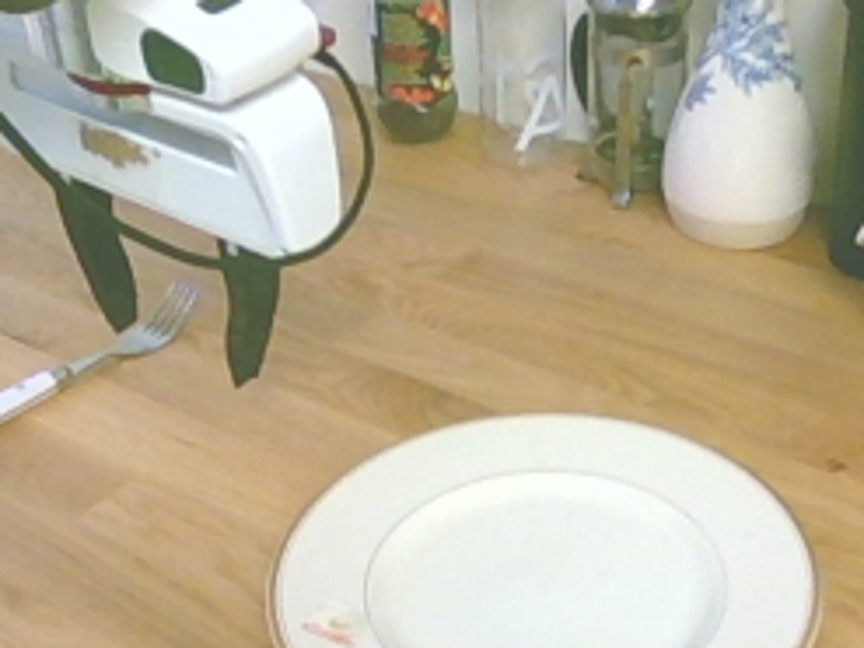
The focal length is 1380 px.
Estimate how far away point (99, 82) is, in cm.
60.8
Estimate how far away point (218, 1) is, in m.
0.581
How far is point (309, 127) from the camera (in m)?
0.606
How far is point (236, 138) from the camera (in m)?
0.596
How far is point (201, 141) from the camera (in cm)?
61.7
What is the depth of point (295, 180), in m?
0.606
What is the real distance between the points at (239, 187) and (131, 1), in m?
0.088
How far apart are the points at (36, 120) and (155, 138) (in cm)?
8.1
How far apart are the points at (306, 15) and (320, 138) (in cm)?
5.1
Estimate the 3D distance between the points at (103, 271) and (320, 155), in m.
0.173
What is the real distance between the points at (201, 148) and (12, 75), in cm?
11.9
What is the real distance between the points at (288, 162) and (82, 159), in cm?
13.1
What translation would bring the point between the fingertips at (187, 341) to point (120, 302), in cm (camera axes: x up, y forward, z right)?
2.1, 0.3, -3.6
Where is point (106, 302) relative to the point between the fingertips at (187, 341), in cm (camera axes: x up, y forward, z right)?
2.1, 0.0, -4.3
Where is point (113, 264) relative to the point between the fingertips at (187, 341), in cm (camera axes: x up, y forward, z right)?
3.9, -1.3, -3.5
